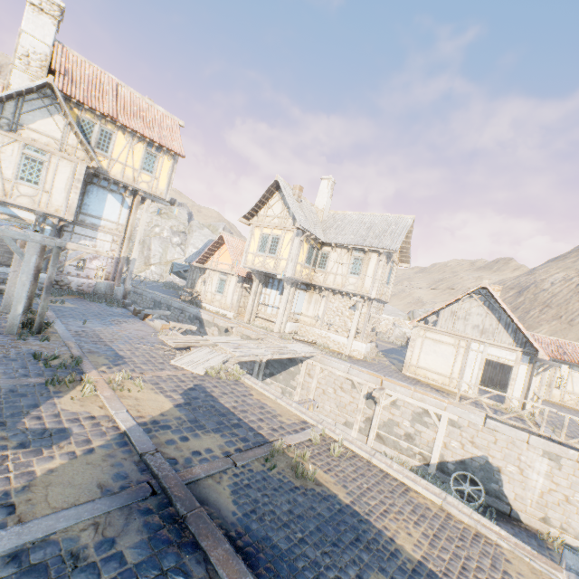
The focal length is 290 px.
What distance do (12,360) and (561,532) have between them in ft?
59.9

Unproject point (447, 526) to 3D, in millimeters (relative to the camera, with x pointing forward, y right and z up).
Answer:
(4914, 2680, -4016)

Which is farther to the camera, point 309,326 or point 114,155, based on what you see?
point 309,326

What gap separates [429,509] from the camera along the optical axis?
5227mm

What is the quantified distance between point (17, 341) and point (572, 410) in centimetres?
2891

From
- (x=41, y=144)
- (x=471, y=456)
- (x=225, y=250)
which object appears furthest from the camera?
(x=225, y=250)

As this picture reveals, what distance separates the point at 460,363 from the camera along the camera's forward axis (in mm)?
15773

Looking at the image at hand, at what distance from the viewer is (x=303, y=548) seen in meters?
3.79

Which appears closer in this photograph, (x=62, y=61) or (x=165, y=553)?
(x=165, y=553)

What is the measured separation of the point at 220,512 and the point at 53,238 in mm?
11604

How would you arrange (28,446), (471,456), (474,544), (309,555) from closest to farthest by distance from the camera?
(309,555)
(28,446)
(474,544)
(471,456)

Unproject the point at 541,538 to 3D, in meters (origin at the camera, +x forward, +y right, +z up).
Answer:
(10.27, 8.93, -8.84)

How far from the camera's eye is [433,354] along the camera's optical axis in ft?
54.1

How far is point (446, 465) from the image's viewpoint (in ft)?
41.2

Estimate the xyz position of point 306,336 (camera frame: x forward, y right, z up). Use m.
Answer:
(20.73, 1.20, -3.34)

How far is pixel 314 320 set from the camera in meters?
20.8

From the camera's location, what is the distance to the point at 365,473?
19.3 feet

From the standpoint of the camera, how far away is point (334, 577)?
3.50m

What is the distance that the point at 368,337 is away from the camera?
1877 cm

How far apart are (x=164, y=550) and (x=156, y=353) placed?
741cm

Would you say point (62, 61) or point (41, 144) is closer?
point (41, 144)

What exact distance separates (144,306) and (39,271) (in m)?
15.1

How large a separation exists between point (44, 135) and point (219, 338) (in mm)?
13018
